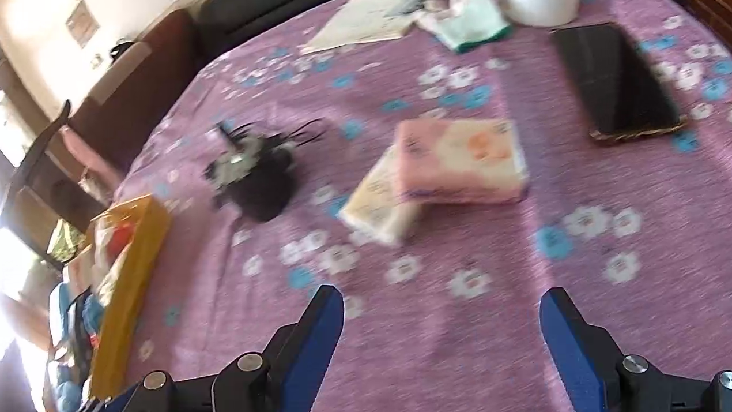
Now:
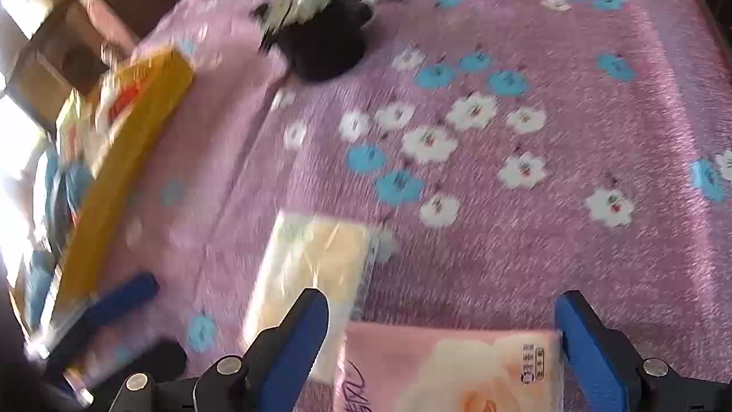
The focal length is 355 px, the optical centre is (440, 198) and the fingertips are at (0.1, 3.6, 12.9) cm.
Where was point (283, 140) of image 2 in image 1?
[246, 270]
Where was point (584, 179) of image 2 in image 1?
[449, 265]
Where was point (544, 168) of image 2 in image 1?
[420, 263]
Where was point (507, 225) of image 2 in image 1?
[394, 311]
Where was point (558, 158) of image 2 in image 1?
[430, 253]
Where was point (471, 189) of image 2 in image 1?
[370, 288]
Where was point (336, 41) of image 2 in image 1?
[269, 188]
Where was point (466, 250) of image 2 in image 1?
[367, 333]
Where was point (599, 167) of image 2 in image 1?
[461, 252]
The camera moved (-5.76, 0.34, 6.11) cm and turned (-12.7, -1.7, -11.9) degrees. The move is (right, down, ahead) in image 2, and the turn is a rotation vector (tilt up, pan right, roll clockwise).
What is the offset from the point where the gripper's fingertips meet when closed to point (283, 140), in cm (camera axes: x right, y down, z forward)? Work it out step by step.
In image 1: (246, 270)
Lens distortion: too large to triangulate
Depth ≈ 20.1 cm
Right of the camera ≈ -9.6 cm
Down from the camera ≈ -3.6 cm
Offset = (right, down, depth) − fingertips = (-9.6, -3.6, 20.1) − (0.1, 3.6, 12.9) = (-9.7, -7.2, 7.2) cm
Between the fingers? no
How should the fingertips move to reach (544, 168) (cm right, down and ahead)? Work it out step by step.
In image 1: (420, 263)
Lens distortion: small
Corrected for the turn = (420, 263) rotated by (12.7, 1.7, 11.9) degrees = (426, 180)
Disparity in x = 426 − 544 = -118 px
Pixels from centre = 426 − 440 = -14 px
Depth = (focal length × move right − pixels from centre × move ahead) ÷ disparity = (355 × (-5.76) − (-14) × 6.11) ÷ (-118) = (-2044.8 − (-85.54)) ÷ (-118) = -1959.26 ÷ (-118) = 16.6 cm
Right of the camera ≈ 5.0 cm
Down from the camera ≈ -1.4 cm
Offset = (right, down, depth) − fingertips = (5.0, -1.4, 16.6) − (0.1, 3.6, 12.9) = (4.9, -5.0, 3.7) cm
Between the fingers? no
